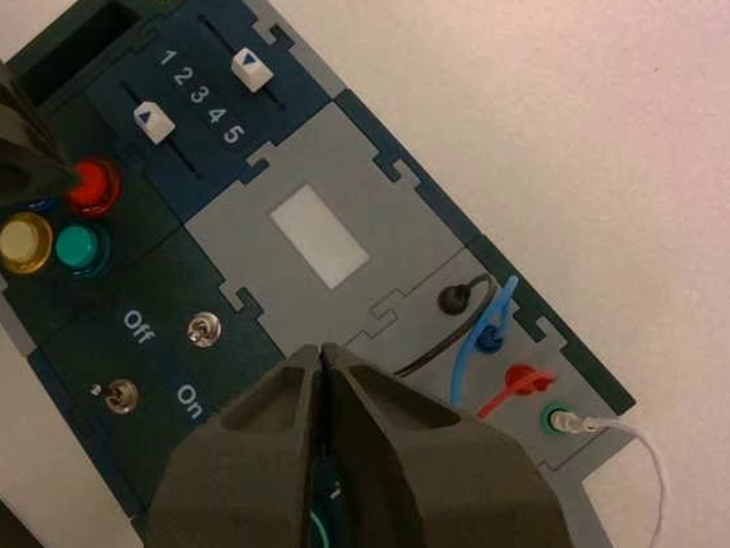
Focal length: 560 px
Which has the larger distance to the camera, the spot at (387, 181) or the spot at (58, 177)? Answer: The spot at (387, 181)
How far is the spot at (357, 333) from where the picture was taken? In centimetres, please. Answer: 27.2 centimeters
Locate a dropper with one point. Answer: Can't see any dropper
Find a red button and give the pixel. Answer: (91, 185)
